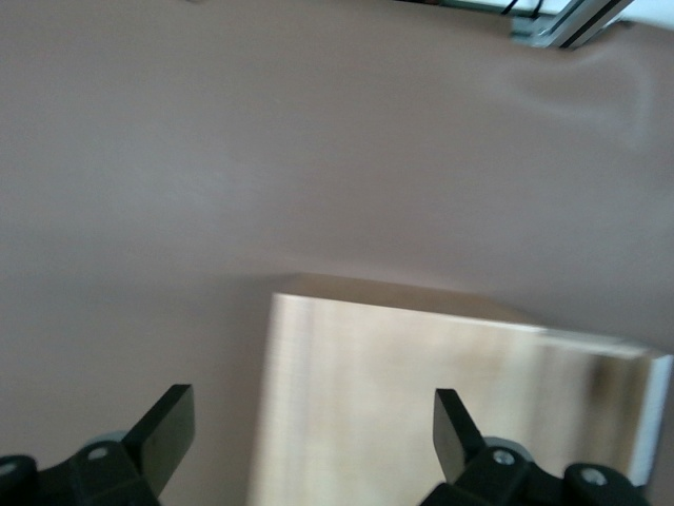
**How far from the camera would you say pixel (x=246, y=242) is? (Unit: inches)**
24.0 inches

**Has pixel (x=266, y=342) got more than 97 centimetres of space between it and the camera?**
No

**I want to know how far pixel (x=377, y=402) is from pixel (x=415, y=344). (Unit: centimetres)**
6.8 centimetres

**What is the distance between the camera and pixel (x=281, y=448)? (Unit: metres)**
0.406 metres

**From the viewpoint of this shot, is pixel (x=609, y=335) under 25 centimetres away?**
No

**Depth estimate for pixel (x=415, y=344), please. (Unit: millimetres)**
398 millimetres

